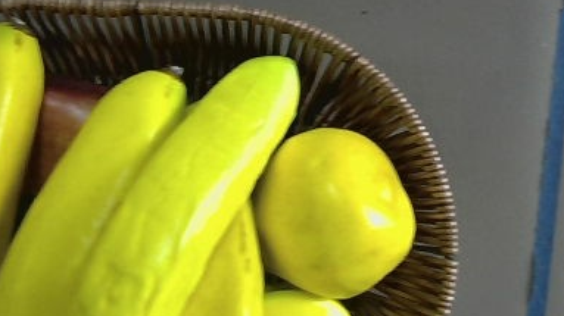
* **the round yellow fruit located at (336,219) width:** 7 centimeters
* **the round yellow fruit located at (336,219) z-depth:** 29 centimeters
